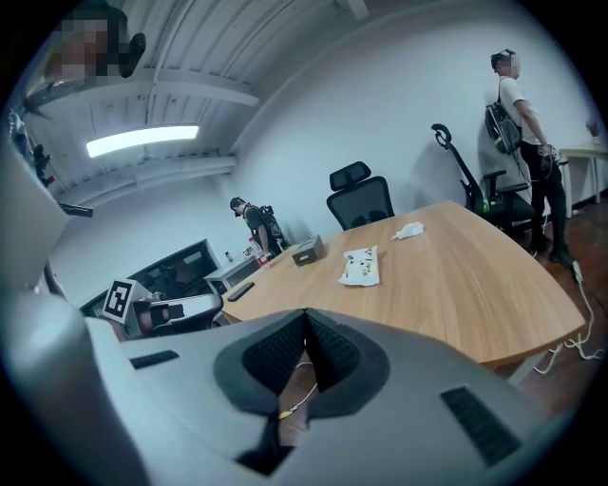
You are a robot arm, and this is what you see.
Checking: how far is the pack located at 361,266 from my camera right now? Its depth is about 38.2 centimeters.
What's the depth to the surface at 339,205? Its depth is about 118.8 centimeters.
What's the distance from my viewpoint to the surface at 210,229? Depth: 253.0 centimeters.
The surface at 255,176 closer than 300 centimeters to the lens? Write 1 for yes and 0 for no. 1
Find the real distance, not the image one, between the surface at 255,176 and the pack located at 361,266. Just about 246.0 centimeters.
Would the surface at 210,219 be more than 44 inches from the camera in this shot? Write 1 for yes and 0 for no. 1
